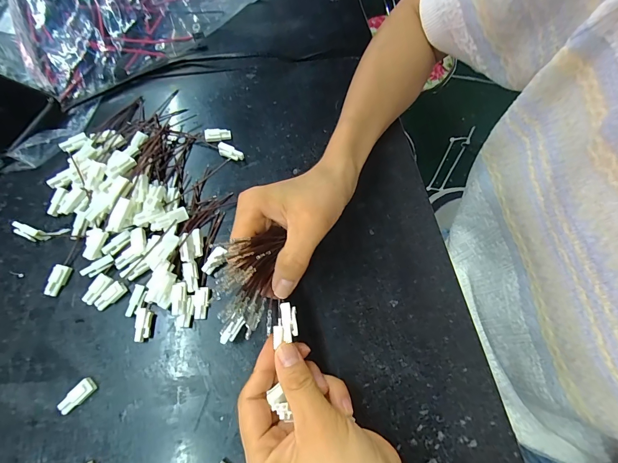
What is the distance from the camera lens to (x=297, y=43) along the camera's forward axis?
38.9 centimetres

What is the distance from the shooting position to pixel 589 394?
22.2 cm

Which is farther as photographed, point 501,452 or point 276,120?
point 276,120

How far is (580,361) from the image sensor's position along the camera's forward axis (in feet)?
0.73

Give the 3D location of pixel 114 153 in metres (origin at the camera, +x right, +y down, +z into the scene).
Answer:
(-0.178, -0.071, 0.302)

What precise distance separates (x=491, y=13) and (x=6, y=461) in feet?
1.57

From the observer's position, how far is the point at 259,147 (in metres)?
0.33

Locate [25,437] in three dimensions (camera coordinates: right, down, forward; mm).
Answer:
(-200, 145, 232)

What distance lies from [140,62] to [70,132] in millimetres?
108

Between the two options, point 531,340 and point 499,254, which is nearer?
point 531,340

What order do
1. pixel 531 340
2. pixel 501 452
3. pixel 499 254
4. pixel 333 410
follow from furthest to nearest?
pixel 499 254 > pixel 531 340 > pixel 501 452 > pixel 333 410

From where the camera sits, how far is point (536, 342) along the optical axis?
26.5 centimetres

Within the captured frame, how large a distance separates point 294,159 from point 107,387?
0.25 meters

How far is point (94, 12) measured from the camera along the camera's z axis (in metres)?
0.34

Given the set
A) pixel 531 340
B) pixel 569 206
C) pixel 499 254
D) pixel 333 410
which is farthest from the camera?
pixel 499 254

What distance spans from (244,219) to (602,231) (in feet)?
0.74

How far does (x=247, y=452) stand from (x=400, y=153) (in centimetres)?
28.4

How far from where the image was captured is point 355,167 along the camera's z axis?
26.6 centimetres

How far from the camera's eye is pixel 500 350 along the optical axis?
31.2 cm

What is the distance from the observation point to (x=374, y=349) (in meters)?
0.26

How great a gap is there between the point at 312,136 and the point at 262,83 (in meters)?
0.09

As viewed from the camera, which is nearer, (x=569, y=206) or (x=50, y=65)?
(x=569, y=206)

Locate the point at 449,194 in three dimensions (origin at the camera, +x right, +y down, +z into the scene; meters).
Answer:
(0.263, -0.069, 0.617)
